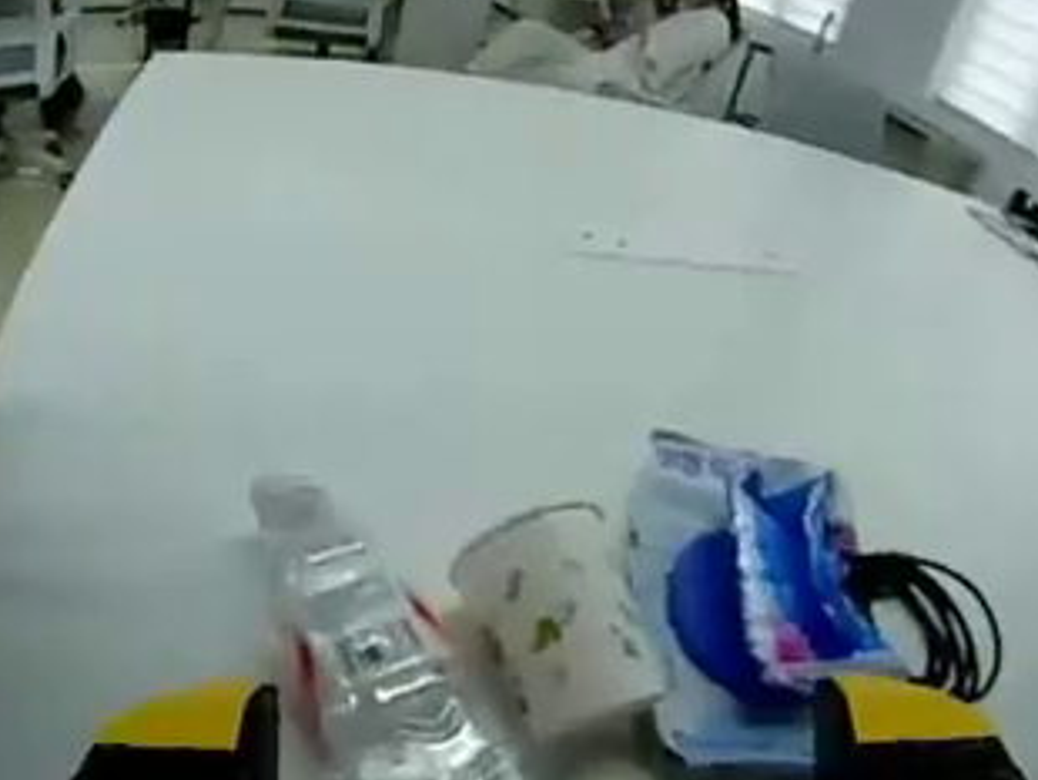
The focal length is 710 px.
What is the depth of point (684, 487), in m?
0.385
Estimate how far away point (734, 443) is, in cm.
45.7
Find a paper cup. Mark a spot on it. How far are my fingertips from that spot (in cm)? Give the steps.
Where the fingertips would meet: pixel (530, 650), depth ~ 12.4 cm
Paper cup: pixel (540, 584), depth ~ 25.4 cm
Forward = object depth - fingertip depth = 25.4 - 12.4 = 13.0 cm
Right of the fingertips ~ 0.1 cm
Down from the fingertips ~ 2.6 cm
Straight-line distance = sqrt(forward**2 + right**2 + down**2) = sqrt(13.0**2 + 0.1**2 + 2.6**2) = 13.3 cm
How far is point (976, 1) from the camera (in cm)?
236.6
